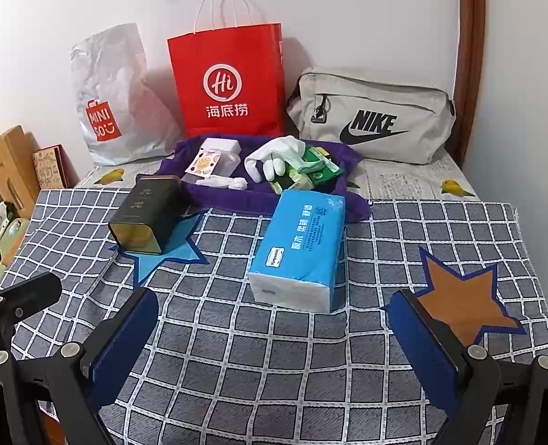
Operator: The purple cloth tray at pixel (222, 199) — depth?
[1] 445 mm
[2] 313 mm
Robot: [1] 445 mm
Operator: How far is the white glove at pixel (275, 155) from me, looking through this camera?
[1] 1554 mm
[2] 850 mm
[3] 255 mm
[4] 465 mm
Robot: [4] 465 mm
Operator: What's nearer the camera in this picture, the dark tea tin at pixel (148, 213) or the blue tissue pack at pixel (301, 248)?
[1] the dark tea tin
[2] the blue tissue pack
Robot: [2] the blue tissue pack
